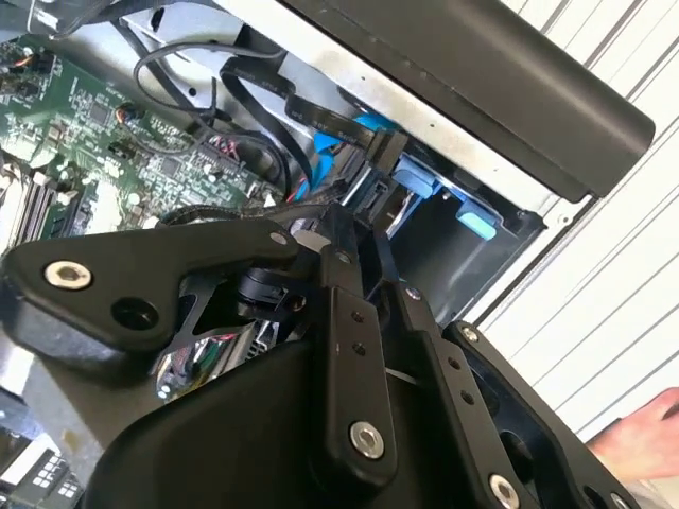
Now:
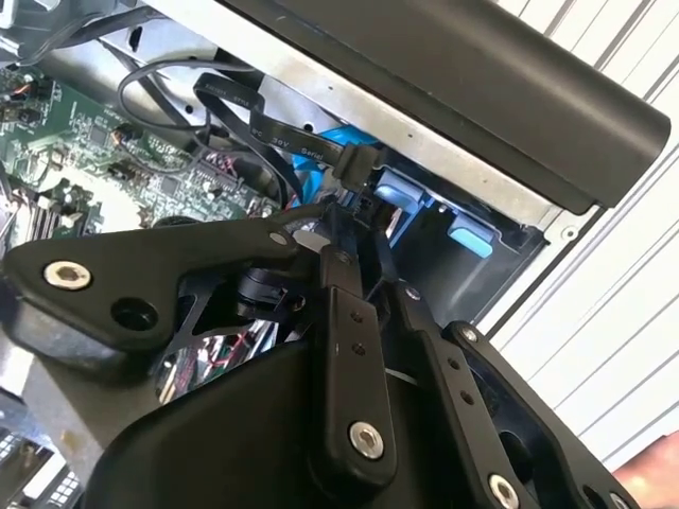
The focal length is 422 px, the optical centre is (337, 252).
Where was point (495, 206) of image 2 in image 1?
[502, 192]
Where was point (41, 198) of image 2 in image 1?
[38, 174]
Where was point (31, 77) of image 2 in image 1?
[30, 50]
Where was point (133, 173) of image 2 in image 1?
[133, 152]
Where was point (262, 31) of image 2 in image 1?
[304, 22]
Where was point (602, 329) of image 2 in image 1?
[573, 316]
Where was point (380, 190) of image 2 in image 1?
[398, 174]
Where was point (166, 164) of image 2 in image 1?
[167, 145]
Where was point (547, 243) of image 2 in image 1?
[545, 227]
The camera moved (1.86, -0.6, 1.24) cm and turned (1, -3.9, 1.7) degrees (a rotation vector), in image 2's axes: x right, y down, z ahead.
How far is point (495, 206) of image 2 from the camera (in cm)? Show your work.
Match in image 1: (502, 192)
Lens distortion: small
Without the rotation = (502, 192) rotated by (-1, 3.9, -1.7) degrees = (534, 192)
Parallax in x = 534 - 495 = 39 px
Pixels from centre = 534 - 337 = 197 px
Depth = (focal length * move right - pixels from centre * move ahead) / parallax = (422 * 1.86 - 197 * 1.24) / 39 = (784.92 - 244.28) / 39 = 540.64 / 39 = 13.9 cm
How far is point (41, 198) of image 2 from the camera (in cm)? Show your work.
Match in image 1: (38, 174)
Lens distortion: small
Without the rotation = (38, 174) rotated by (-1, 3.9, -1.7) degrees = (78, 193)
Parallax in x = 78 - 41 = 37 px
Pixels from centre = 78 - 337 = -259 px
Depth = (focal length * move right - pixels from centre * move ahead) / parallax = (422 * 1.86 - (-259) * 1.24) / 37 = (784.92 - (-321.16)) / 37 = 1106.08 / 37 = 29.9 cm
